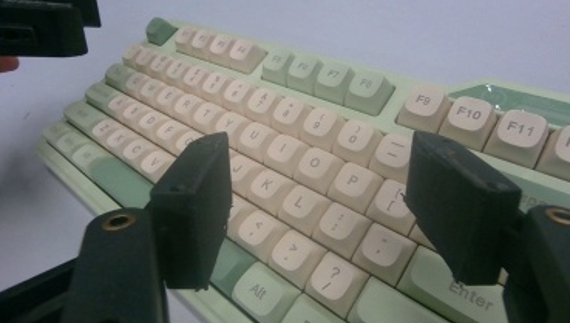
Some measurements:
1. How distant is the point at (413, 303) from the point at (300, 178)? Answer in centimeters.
approx. 6.7 cm
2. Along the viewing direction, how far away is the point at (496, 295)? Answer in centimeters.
approx. 10.1 cm
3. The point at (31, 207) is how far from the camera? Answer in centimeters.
approx. 23.2 cm
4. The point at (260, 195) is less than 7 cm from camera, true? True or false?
false
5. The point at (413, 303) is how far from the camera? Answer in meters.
approx. 0.108 m
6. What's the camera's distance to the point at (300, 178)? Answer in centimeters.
approx. 15.0 cm
